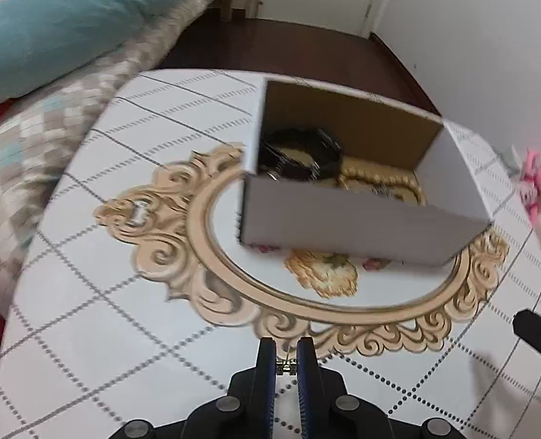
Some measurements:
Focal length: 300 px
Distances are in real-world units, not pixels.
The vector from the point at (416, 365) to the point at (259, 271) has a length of 132 millimeters.
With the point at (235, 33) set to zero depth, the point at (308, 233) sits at -1379 millimeters.
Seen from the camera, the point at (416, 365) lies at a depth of 174 millimeters.
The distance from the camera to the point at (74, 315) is 163 millimeters.
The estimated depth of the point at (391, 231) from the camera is 192 millimeters.
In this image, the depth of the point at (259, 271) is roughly 202 millimeters.
